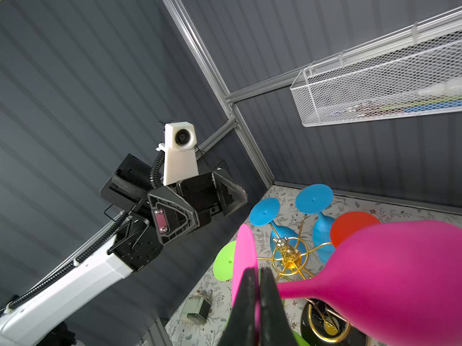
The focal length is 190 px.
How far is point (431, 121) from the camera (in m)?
0.47
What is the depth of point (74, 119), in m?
0.56
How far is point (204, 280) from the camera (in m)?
0.77
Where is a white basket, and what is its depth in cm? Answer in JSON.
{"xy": [411, 89], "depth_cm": 37.8}
